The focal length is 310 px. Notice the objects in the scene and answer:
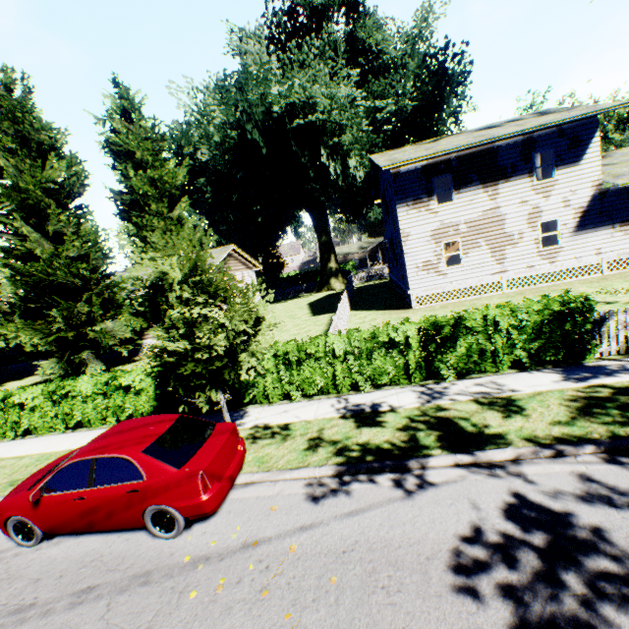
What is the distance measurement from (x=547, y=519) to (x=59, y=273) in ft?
73.1

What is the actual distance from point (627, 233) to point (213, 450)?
72.8ft

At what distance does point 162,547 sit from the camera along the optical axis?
5.32m

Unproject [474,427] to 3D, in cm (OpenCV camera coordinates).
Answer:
(332, 234, 654)

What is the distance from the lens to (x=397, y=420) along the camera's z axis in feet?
24.3

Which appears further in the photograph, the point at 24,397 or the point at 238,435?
the point at 24,397

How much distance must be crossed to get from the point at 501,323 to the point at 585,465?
3821mm

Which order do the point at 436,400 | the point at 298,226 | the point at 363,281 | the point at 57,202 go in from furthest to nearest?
1. the point at 298,226
2. the point at 363,281
3. the point at 57,202
4. the point at 436,400

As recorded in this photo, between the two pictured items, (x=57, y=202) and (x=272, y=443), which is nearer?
(x=272, y=443)

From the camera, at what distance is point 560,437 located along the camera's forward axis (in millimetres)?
5699

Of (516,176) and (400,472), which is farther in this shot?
(516,176)

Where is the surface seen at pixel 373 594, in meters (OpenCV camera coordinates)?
(0.74, 3.47, 3.90)

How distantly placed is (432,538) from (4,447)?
14.2 meters

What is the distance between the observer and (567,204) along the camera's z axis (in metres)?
16.6

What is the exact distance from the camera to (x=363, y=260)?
67.9 meters

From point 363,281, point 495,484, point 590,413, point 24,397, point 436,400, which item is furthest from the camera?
point 363,281

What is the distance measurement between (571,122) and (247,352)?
1968cm

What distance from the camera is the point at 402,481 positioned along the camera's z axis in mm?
5652

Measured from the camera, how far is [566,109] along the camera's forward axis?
1747 centimetres

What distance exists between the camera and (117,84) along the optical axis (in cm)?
2603

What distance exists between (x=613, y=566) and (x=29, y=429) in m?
17.3

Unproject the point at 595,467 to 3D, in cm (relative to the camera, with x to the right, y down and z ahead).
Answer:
(451, 246, 506)

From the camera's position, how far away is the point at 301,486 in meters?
6.09
